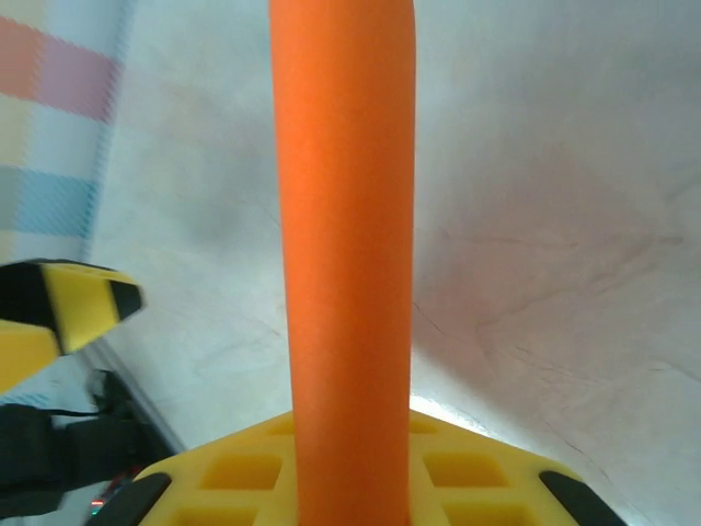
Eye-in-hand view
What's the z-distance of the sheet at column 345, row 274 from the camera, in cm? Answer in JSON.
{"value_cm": 5.1}
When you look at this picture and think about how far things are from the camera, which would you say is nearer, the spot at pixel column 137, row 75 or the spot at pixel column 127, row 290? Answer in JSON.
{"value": "spot at pixel column 127, row 290"}
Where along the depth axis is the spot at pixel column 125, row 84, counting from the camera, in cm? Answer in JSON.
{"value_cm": 54.2}
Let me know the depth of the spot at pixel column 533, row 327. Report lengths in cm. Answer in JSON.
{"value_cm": 19.2}
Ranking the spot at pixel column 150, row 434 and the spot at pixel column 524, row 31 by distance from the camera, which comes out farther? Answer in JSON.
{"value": "spot at pixel column 150, row 434"}
